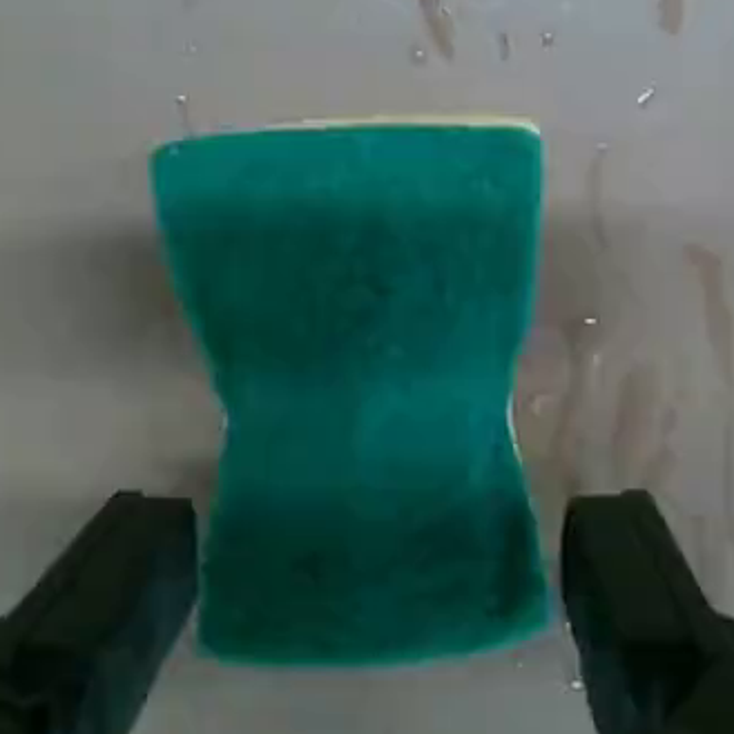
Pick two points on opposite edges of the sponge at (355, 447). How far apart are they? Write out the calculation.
Actual span ≈ 9.7 cm
Edge pixels: (345, 124), (363, 662)
Span in the image = √((363 - 345)² + (662 - 124)²) = 538 px
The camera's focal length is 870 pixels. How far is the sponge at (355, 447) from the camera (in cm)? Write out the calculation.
Depth = focal length × actual span / span in the image = 870 × 9.7 / 538 = 15.7 cm
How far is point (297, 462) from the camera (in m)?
0.154
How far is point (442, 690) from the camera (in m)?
0.197
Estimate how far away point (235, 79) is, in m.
0.173
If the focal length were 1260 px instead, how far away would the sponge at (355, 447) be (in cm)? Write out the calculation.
Depth = focal length × actual span / span in the image = 1260 × 9.7 / 538 = 22.7 cm
